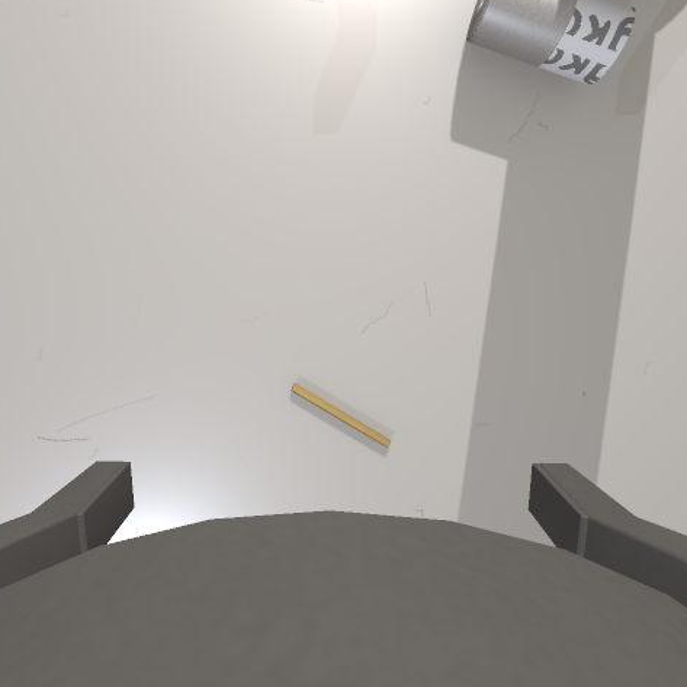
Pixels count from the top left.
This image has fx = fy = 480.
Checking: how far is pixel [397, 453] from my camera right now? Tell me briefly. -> The z-distance from the camera to pixel [397, 453] is 8.2 inches.
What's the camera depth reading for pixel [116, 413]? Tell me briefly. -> The distance from the camera to pixel [116, 413] is 7.7 inches.
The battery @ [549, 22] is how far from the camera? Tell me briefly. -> The range from the camera to the battery @ [549, 22] is 6.5 inches.
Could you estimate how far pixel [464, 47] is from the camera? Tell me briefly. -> Relative to the camera, pixel [464, 47] sits at a depth of 7.4 inches.
